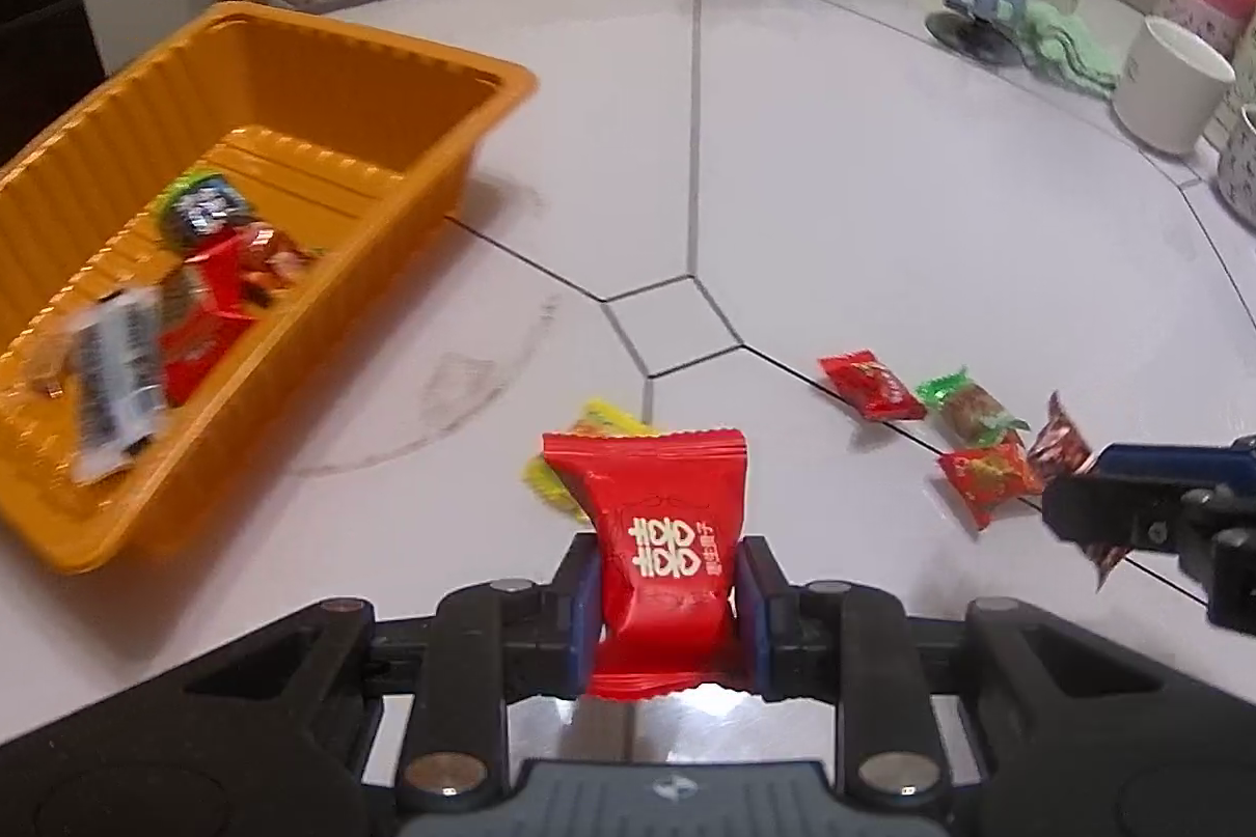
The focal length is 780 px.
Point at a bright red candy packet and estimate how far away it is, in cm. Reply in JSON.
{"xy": [656, 537], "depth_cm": 15.0}
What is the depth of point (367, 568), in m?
0.247
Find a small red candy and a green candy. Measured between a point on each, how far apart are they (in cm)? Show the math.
Small red candy: at (870, 388), depth ≈ 30.1 cm
Green candy: at (968, 414), depth ≈ 30.0 cm
Offset across the image ≈ 4.4 cm
Depth offset = 30.1 - 30.0 = 0.1 cm
Total distance = sqrt(offset across the image^2 + depth offset^2) = sqrt(4.4^2 + 0.1^2) = 4.4 cm
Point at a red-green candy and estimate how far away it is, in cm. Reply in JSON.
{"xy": [988, 481], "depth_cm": 27.9}
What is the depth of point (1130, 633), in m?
0.261
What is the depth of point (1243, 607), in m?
0.118
